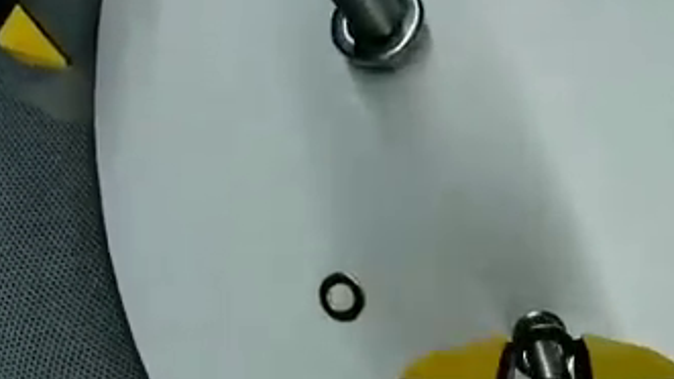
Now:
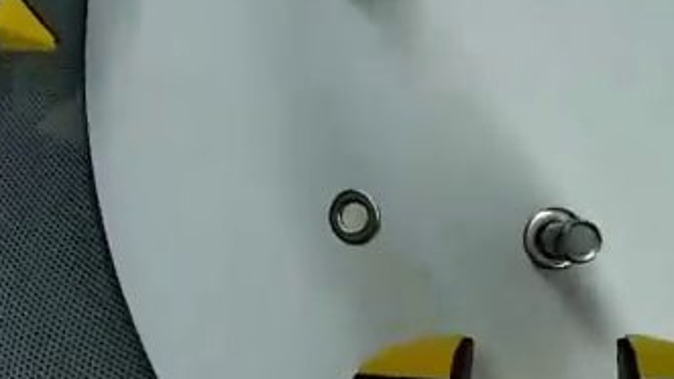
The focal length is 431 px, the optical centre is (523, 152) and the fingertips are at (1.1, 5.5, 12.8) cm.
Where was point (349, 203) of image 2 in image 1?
[336, 283]
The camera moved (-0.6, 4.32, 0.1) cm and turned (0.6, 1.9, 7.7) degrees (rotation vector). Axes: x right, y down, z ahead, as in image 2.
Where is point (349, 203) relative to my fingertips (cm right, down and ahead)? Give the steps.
In image 1: (336, 283)
Lens distortion: too large to triangulate
Depth by eye ≈ 14.6 cm
Right of the camera ≈ -6.3 cm
Down from the camera ≈ 1.8 cm
Offset = (right, down, depth) − fingertips = (-6.3, 1.8, 14.6) − (1.1, 5.5, 12.8) = (-7.4, -3.7, 1.8) cm
Would the fingertips close on that exact spot? no
